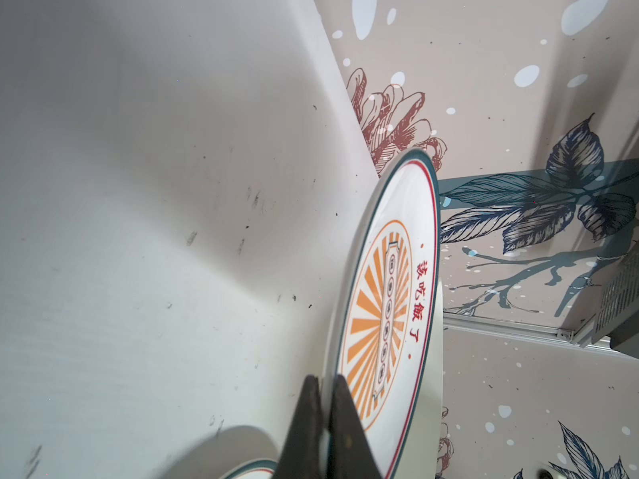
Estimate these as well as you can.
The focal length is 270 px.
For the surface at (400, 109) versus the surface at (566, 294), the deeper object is the surface at (566, 294).
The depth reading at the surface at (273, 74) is 22.6cm.
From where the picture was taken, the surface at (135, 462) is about 14.2cm away.
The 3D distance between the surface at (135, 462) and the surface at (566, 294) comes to 87.0cm.
